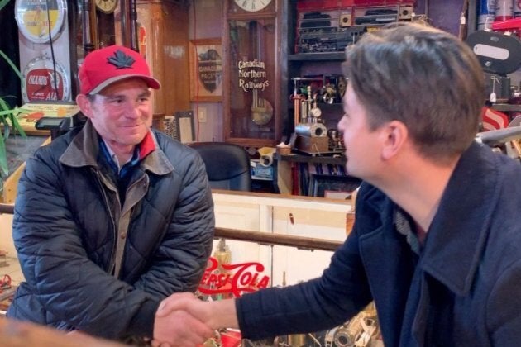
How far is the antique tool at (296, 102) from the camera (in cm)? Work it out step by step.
Edge pixels: (296, 77), (296, 126)
Real size across the view ≈ 38.8 cm
Size in pixels = 126 - 77 = 49 px
Focal length ≈ 610 px
Depth = focal length * real size / size in pixels = 610 * 38.8 / 49 = 483.0 cm
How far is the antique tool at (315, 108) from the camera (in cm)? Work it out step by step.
Edge pixels: (313, 95), (320, 120)
Real size across the view ≈ 19.8 cm
Size in pixels = sqrt((320 - 313)^2 + (120 - 95)^2) = 26 px
Depth = focal length * real size / size in pixels = 610 * 19.8 / 26 = 464.5 cm
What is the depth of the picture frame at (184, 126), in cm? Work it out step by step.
Edge pixels: (183, 110), (186, 143)
Real size across the view ≈ 29.6 cm
Size in pixels = sqrt((186 - 183)^2 + (143 - 110)^2) = 33 px
Depth = focal length * real size / size in pixels = 610 * 29.6 / 33 = 547.2 cm
